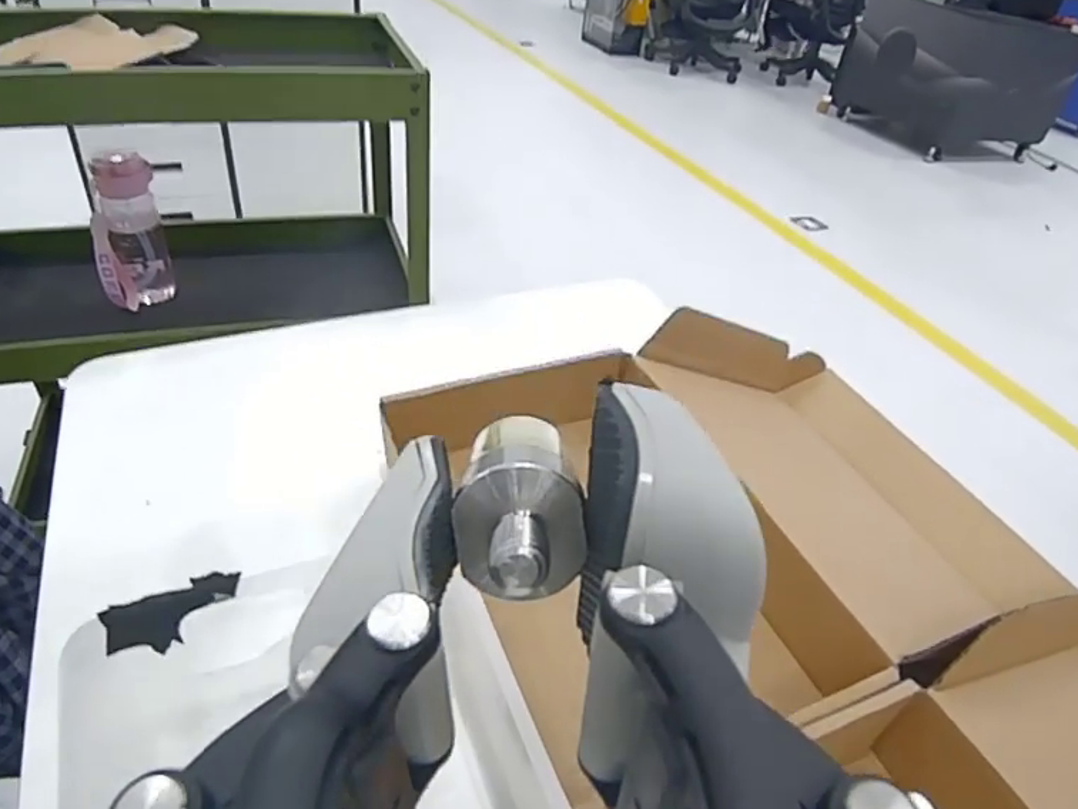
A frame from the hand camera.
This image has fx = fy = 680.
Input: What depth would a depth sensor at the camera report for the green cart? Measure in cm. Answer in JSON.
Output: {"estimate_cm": 94.3}
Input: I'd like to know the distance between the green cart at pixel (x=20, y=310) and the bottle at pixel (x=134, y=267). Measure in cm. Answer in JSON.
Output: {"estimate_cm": 16.7}
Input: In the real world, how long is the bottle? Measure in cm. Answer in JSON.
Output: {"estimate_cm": 21.5}
